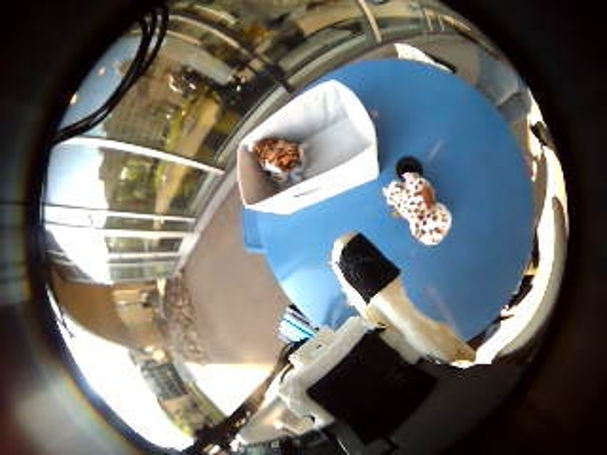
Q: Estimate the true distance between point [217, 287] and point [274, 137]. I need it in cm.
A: approx 249.3 centimeters
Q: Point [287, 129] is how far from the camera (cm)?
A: That's 38.5 centimeters.
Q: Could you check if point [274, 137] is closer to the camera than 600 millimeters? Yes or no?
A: yes
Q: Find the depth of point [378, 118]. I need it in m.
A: I'd estimate 0.327 meters.
